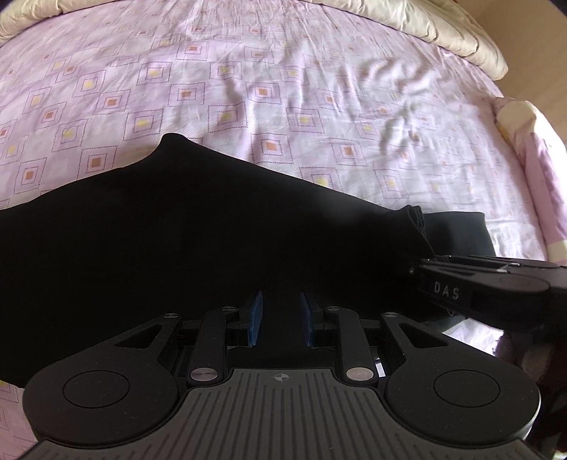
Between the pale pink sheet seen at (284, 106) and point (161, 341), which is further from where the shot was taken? The pale pink sheet seen at (284, 106).
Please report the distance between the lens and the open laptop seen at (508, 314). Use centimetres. Open laptop not found.
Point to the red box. Not visible.
